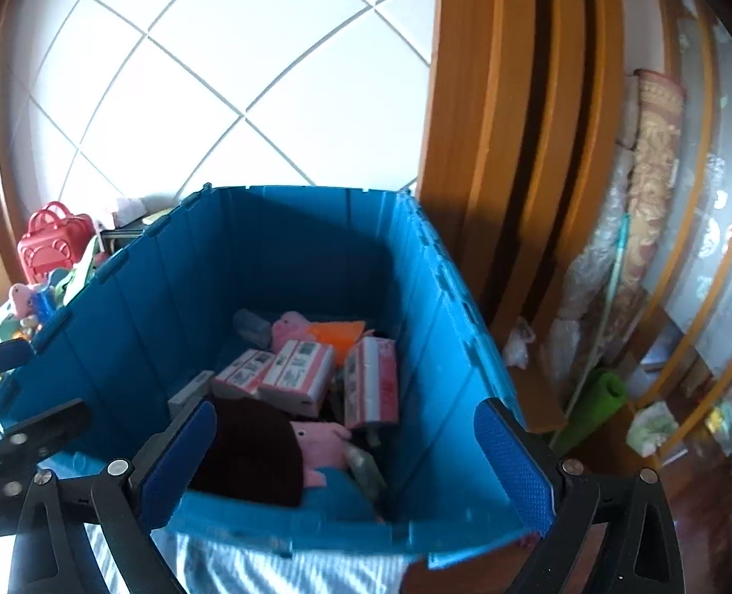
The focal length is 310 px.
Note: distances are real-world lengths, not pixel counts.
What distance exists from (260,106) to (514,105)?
0.58 meters

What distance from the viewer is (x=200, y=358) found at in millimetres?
481

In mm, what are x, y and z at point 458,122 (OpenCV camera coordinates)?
(205, -379, 589)

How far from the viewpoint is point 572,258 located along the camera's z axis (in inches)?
28.45

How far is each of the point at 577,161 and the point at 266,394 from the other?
85.0 centimetres

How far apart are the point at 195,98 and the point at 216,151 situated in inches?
6.56

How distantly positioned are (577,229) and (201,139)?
100.7 centimetres

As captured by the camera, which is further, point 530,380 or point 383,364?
point 530,380

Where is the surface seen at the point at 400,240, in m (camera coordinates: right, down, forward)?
(0.056, -0.094, 0.510)

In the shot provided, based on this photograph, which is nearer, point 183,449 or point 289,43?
point 183,449

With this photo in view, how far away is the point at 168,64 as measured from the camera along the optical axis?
0.53 meters

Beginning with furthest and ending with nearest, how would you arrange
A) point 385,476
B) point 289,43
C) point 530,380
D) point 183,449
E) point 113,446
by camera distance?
point 530,380, point 289,43, point 385,476, point 113,446, point 183,449

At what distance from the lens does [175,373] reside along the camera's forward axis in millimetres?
396

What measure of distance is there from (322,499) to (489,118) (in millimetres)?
734

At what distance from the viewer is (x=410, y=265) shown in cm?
43.3

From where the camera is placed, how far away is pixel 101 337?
24.0 centimetres

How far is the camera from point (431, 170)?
25.73 inches

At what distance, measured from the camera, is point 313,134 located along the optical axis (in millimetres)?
672

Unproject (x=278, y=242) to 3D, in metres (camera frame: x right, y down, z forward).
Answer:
(-0.177, -0.113, 0.617)

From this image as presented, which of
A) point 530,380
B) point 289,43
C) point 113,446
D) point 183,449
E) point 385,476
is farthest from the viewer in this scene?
point 530,380

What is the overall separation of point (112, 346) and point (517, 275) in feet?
2.73

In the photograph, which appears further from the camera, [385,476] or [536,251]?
[536,251]

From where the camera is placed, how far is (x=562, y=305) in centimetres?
81.4
